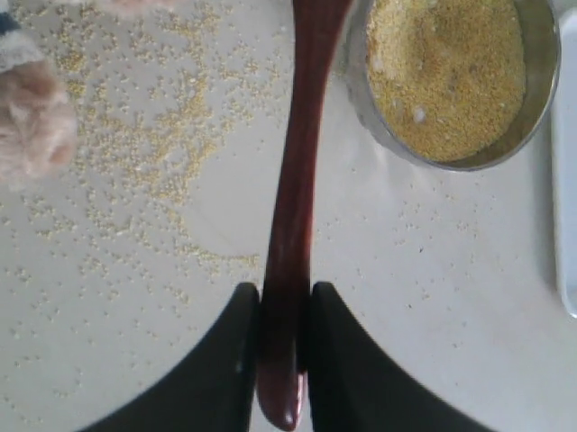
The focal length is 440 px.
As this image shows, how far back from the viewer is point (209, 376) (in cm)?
7.4

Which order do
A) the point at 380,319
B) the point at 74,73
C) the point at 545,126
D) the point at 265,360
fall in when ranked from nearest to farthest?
1. the point at 265,360
2. the point at 74,73
3. the point at 380,319
4. the point at 545,126

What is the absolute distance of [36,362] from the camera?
26.4cm

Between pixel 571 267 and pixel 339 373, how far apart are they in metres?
0.39

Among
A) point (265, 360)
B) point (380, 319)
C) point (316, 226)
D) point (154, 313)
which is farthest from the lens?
point (380, 319)

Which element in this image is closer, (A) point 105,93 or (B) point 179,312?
(A) point 105,93

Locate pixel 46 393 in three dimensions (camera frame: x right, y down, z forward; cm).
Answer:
(-14.3, 11.7, 26.8)

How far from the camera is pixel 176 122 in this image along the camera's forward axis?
0.897 feet

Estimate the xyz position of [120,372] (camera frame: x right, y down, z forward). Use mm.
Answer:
(-104, 109, 279)

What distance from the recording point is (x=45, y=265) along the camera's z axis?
0.850 feet

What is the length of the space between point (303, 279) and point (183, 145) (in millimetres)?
189

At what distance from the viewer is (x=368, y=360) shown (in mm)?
80

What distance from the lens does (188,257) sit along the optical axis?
28.4cm

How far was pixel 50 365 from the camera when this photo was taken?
0.874ft

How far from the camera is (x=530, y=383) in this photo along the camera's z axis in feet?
1.27

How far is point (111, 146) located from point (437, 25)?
8.45 inches

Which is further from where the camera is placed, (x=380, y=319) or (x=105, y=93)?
(x=380, y=319)

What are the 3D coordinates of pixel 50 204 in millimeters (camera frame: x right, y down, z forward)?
(-135, 4, 256)

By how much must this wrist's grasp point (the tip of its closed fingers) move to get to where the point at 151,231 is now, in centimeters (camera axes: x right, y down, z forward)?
(-8.3, -1.1, 15.5)

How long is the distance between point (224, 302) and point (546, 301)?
0.28 m

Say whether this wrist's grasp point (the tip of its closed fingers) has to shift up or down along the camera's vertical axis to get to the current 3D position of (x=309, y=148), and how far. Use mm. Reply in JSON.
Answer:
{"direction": "up", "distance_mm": 44}

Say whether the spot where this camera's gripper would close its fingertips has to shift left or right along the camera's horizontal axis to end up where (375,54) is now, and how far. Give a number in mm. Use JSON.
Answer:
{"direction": "right", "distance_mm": 53}

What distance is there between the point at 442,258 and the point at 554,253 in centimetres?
11.2

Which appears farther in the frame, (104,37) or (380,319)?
(380,319)

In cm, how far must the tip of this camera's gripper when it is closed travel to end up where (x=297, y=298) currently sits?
1.6

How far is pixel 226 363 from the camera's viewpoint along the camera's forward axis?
0.08m

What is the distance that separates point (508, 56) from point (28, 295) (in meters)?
0.33
